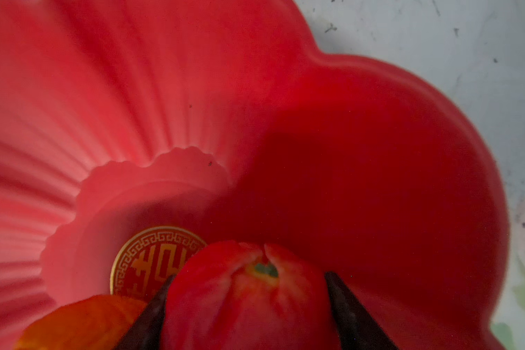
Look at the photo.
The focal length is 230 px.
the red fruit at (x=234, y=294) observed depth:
67 mm.
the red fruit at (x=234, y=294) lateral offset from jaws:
Left by 3 mm.
